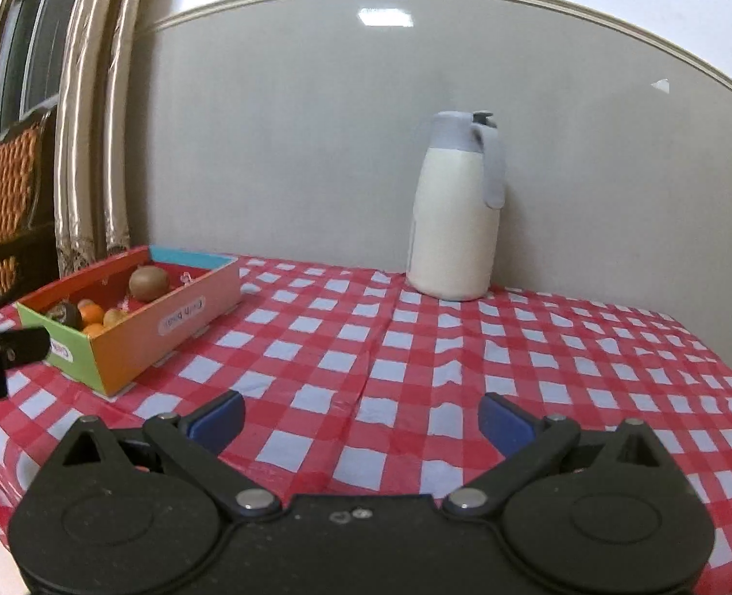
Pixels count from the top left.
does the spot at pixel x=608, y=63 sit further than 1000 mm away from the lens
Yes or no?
No
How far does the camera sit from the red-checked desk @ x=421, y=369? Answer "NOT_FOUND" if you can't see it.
332 mm
